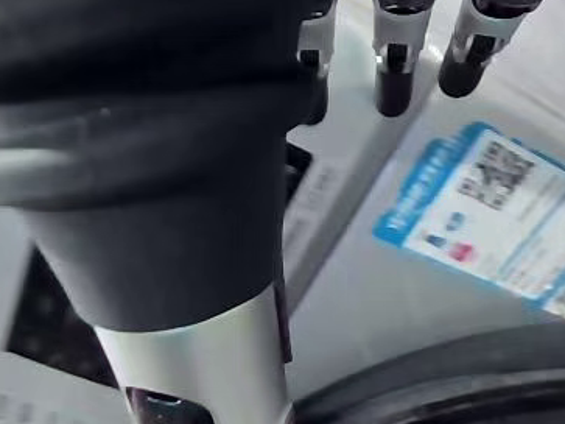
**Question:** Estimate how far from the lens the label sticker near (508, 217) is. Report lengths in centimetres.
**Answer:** About 18.9cm

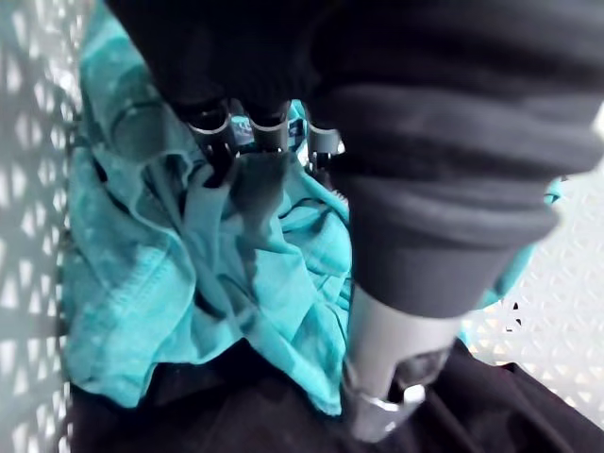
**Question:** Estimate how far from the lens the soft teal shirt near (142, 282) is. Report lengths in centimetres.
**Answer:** About 12.4cm

